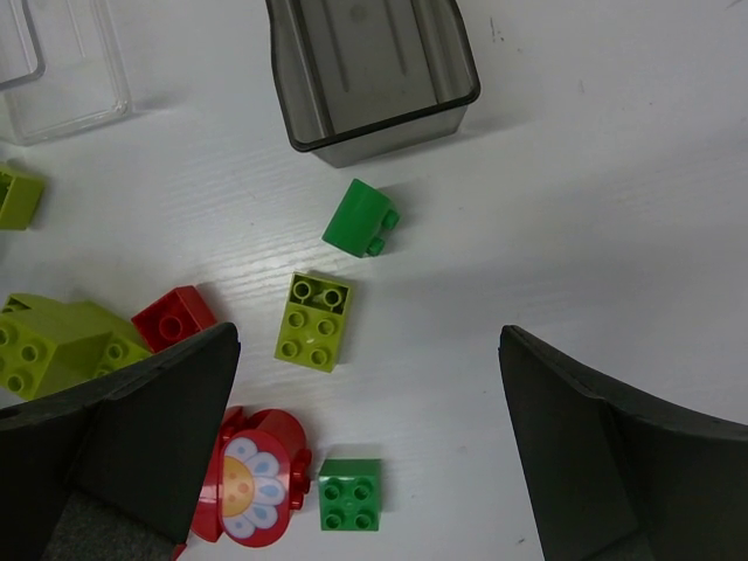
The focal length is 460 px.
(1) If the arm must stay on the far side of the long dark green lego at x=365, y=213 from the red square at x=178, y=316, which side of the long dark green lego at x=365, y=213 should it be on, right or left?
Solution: right
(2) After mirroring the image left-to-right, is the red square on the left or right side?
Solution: right
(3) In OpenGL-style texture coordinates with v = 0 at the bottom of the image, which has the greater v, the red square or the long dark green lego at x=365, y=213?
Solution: the long dark green lego
